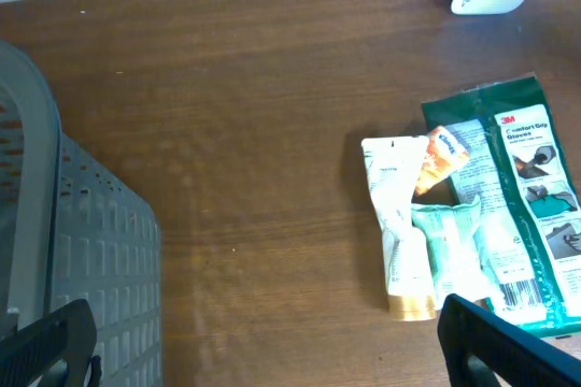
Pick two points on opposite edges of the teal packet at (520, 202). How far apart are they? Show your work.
Real size ≈ 30.6 cm
Opposite edges: (481, 86), (565, 334)
Size in pixels = √((565 − 481)² + (334 − 86)²) = 262 px
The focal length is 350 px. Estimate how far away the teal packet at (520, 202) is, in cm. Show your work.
Distance = focal length × real size ÷ size in pixels = 350 × 30.6 ÷ 262 = 40.9 cm
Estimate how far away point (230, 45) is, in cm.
50.0
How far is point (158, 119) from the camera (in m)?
0.484
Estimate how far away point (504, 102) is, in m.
0.435
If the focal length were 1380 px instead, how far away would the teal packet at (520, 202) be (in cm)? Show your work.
Distance = focal length × real size ÷ size in pixels = 1380 × 30.6 ÷ 262 = 161.2 cm
